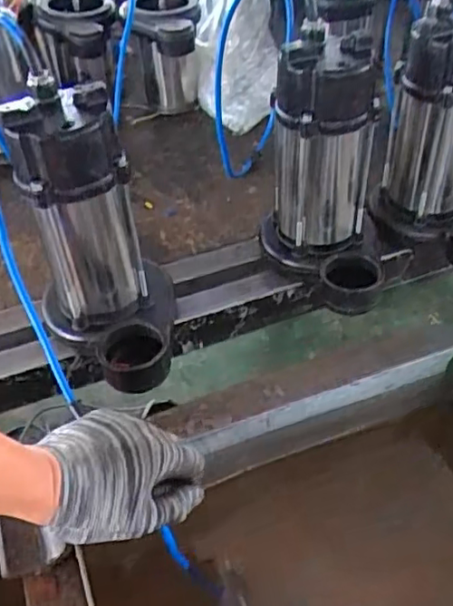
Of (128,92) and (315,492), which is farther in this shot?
(128,92)

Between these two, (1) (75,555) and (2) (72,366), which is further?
(2) (72,366)

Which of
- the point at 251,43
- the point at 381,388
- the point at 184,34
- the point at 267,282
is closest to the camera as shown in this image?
the point at 381,388

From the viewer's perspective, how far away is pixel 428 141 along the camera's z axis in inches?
26.92

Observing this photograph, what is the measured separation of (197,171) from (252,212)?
0.17 m

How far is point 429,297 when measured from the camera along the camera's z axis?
75.11 inches

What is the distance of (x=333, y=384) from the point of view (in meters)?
0.60

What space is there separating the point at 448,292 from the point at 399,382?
135.5 cm

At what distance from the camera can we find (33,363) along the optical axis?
2.058 feet

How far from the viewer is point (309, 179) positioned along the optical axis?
25.28 inches

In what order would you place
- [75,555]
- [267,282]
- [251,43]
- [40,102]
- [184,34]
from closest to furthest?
[75,555]
[40,102]
[267,282]
[184,34]
[251,43]

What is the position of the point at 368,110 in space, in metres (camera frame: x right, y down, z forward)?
(0.137, -0.185, 0.593)

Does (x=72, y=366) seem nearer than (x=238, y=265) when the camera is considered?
Yes

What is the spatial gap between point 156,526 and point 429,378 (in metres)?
0.35

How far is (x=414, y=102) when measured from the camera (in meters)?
0.67

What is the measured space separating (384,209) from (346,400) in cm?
26.7

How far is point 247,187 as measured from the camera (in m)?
0.84

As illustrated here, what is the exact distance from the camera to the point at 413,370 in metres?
0.63

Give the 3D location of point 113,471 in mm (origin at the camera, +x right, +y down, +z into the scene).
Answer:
(-83, 123, 440)

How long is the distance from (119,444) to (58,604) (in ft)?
0.42

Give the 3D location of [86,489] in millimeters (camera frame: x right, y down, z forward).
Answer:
(-101, 134, 433)

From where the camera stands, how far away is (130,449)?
447mm

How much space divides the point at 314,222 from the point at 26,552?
44.4 centimetres
